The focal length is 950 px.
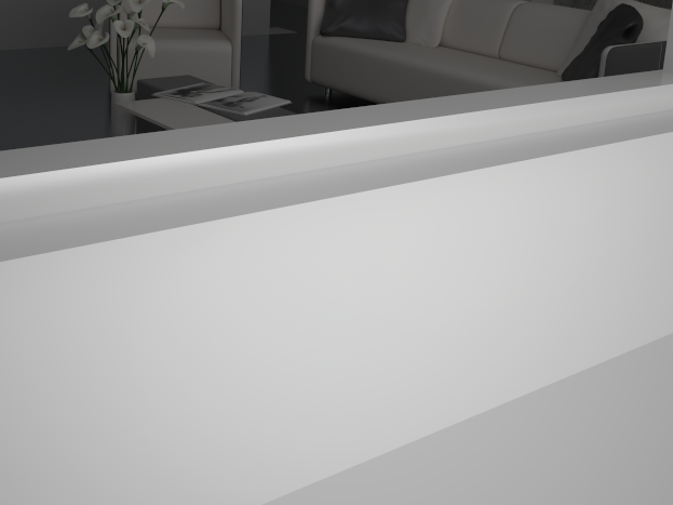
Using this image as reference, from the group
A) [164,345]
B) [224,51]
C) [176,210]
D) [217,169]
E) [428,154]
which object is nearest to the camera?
[176,210]

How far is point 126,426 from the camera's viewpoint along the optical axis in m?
1.87

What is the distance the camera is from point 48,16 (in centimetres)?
690

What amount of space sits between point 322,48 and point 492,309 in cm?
370

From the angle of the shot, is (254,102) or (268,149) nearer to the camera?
(268,149)

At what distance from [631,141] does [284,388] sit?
1.21 meters

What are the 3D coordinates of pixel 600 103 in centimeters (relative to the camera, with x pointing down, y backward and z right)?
(-31, -194, 55)

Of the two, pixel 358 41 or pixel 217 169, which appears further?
pixel 358 41

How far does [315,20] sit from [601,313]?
11.9 ft

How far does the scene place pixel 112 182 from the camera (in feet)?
4.31

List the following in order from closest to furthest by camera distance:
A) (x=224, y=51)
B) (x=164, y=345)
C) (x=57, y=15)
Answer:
1. (x=164, y=345)
2. (x=224, y=51)
3. (x=57, y=15)

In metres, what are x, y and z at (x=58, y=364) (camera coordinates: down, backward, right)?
(0.20, -1.73, -0.49)

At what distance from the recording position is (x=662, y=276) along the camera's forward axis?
2.93 m

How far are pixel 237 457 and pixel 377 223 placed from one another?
575 mm

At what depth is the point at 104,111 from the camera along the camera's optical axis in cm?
528

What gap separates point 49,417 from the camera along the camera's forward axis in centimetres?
176

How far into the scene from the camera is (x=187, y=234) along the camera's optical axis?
180cm

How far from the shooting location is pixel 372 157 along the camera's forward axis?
62.9 inches

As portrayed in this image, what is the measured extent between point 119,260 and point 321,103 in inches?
164

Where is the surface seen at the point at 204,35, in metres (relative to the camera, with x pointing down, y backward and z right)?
(-1.31, -5.64, -0.80)

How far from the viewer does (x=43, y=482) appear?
180cm

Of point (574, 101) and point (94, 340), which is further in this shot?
point (574, 101)

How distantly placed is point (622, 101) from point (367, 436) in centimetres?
97
